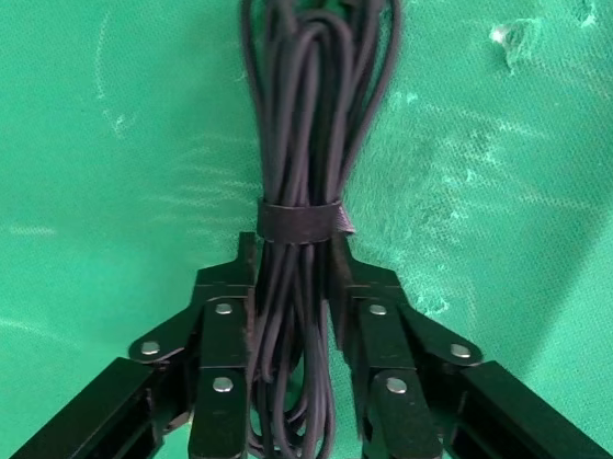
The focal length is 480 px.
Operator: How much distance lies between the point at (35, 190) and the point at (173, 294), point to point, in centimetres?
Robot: 6.5cm
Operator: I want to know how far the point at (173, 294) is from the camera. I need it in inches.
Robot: 7.1in
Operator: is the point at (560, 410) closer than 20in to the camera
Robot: yep
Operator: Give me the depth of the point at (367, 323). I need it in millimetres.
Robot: 115mm
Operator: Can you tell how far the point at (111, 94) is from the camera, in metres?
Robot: 0.164m
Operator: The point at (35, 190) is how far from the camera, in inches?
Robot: 6.8in
